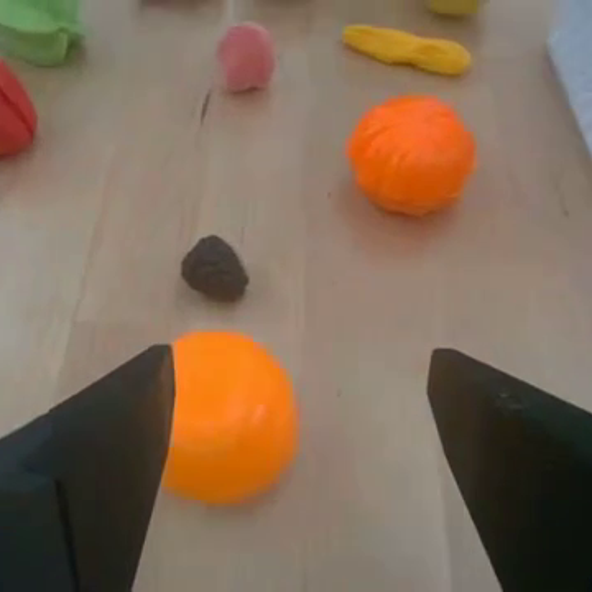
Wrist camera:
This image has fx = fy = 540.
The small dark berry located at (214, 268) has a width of 2.7cm.
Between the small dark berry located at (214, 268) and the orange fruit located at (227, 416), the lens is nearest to the orange fruit.
